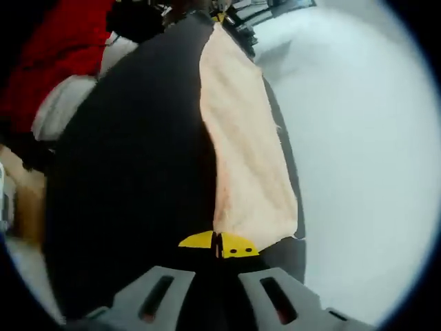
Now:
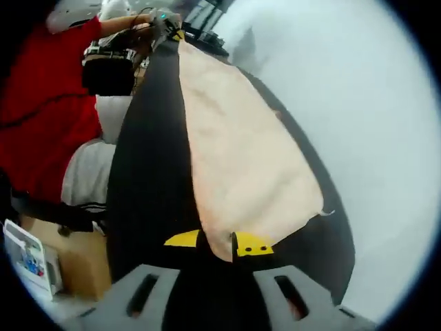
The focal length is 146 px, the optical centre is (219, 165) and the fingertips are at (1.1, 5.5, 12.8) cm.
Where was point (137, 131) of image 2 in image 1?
[139, 79]
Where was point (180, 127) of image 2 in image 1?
[191, 92]
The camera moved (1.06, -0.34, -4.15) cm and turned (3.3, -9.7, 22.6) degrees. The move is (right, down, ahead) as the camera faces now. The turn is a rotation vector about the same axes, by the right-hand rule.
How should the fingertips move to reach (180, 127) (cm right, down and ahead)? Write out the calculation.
Match in image 1: (191, 92)
Lens distortion: too large to triangulate
Depth by eye ≈ 18.7 cm
Right of the camera ≈ -5.3 cm
Down from the camera ≈ -5.1 cm
Offset = (right, down, depth) − fingertips = (-5.3, -5.1, 18.7) − (1.1, 5.5, 12.8) = (-6.4, -10.6, 5.9) cm
Between the fingers? no
